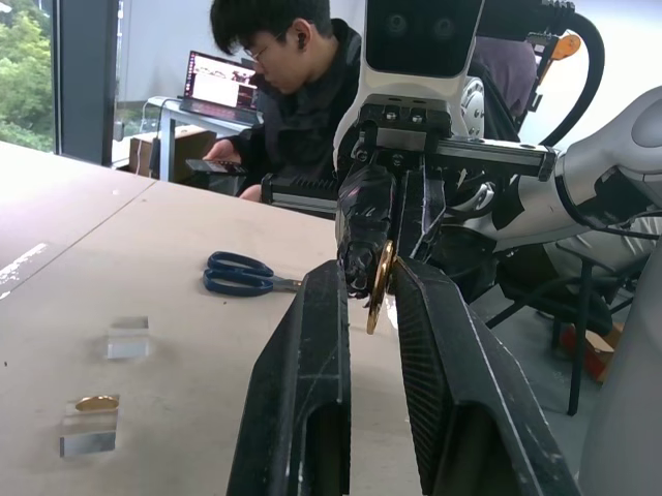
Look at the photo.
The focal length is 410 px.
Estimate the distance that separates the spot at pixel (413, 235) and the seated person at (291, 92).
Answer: Roughly 85.3 centimeters.
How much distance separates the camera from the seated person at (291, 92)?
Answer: Roughly 89.3 centimeters.
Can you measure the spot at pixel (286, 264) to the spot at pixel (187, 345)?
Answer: Roughly 19.6 centimeters.
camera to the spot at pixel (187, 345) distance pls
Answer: Roughly 34.0 centimeters.
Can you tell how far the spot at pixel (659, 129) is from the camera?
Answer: Roughly 23.5 centimeters.
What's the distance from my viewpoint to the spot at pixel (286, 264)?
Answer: Roughly 51.5 centimeters.
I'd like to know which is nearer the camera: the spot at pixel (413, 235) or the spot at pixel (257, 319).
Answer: The spot at pixel (413, 235).
